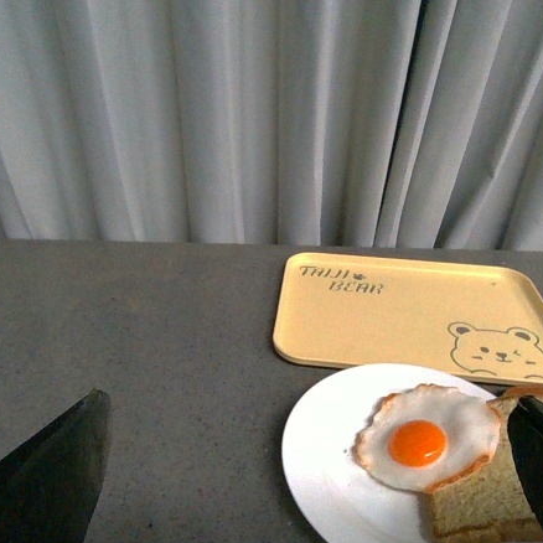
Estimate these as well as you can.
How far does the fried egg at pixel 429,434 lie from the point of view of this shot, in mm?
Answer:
358
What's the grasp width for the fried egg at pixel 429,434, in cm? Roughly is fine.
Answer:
10
